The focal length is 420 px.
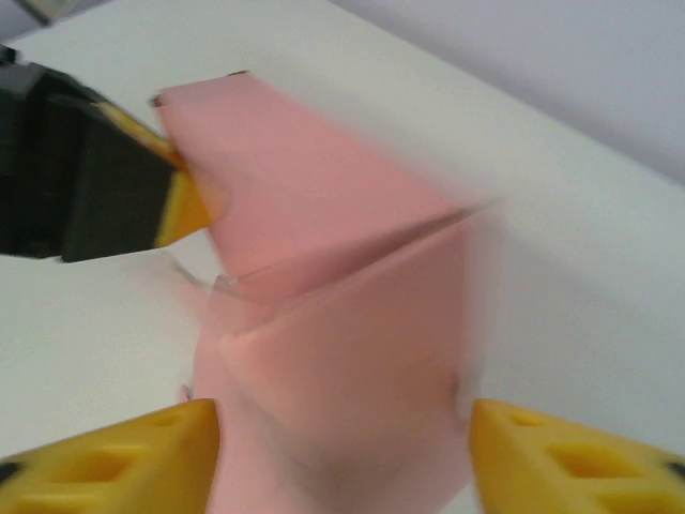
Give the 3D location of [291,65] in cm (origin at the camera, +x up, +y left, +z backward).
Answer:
(23.4, 6.5, -51.0)

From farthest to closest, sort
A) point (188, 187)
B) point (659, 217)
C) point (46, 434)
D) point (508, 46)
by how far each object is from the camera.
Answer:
1. point (508, 46)
2. point (659, 217)
3. point (46, 434)
4. point (188, 187)

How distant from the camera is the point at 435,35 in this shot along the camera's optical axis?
0.555 m

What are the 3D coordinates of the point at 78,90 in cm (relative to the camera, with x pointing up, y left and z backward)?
(6.5, 10.4, -16.2)

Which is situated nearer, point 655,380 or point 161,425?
point 161,425

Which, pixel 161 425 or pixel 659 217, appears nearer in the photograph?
pixel 161 425

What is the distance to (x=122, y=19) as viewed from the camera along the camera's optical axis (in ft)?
1.811

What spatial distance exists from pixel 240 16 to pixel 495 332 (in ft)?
1.711

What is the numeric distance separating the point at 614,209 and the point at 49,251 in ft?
1.494

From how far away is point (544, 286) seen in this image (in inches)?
14.14

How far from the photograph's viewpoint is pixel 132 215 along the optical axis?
6.68 inches

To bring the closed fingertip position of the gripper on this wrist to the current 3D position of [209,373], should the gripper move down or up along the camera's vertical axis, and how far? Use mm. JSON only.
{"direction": "down", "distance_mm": 49}

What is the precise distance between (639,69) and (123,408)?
0.559 meters

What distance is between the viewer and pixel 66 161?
152 millimetres

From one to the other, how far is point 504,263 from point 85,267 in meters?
0.363

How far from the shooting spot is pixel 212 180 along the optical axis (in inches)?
6.72

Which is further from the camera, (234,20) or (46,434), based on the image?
(234,20)

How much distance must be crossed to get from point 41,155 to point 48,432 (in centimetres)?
22.2

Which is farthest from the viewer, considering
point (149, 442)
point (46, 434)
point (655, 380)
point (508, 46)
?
point (508, 46)

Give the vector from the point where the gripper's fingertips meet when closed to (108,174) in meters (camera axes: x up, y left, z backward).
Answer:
(0.067, 0.091, -0.064)

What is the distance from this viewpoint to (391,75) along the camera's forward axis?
1.663ft

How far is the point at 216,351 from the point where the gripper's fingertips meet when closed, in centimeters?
24.6

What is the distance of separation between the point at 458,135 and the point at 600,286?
20.8 cm

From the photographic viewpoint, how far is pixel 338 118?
463mm

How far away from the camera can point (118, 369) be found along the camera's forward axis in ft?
1.000

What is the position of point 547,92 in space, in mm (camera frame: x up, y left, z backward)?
(198, -245, -501)

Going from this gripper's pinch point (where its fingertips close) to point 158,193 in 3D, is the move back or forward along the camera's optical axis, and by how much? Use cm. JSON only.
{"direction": "forward", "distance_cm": 7.8}
